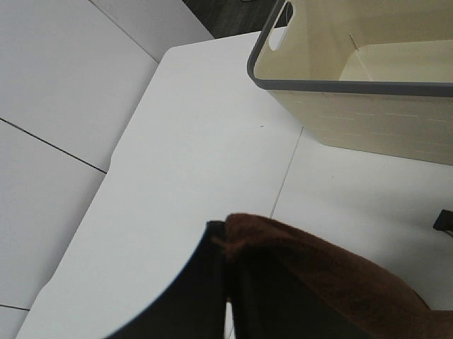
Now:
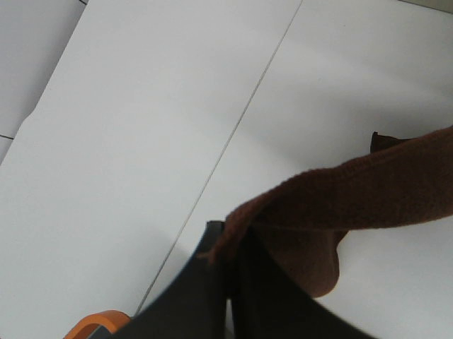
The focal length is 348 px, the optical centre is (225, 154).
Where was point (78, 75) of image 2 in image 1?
[96, 240]
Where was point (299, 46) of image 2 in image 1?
[295, 198]
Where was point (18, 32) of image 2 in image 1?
[43, 207]
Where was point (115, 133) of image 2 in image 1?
[130, 297]
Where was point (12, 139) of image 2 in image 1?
[28, 310]
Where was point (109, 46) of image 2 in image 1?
[125, 211]
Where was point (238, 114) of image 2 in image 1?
hidden
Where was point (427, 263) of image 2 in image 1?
out of view
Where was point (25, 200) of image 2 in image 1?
out of view
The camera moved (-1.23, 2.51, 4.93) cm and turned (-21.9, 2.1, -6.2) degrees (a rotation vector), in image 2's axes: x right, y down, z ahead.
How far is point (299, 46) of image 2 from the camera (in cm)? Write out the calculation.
Same point in image 1: (295, 198)
Lens distortion: small
Corrected for the turn = (295, 198) rotated by (21.9, -2.1, 6.2) degrees = (285, 70)
Parallax in y = 70 - 46 = 24 px
Pixels from centre = 70 - 154 = -84 px
Depth = (focal length * move down - pixels from centre * move ahead) / parallax = (348 * 2.51 - (-84) * 4.93) / 24 = (873.48 - (-414.12)) / 24 = 1287.6 / 24 = 53.6 cm
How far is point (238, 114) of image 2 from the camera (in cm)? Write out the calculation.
Same point in image 1: hidden, so can't triangulate
Depth by eye ≈ 57.3 cm
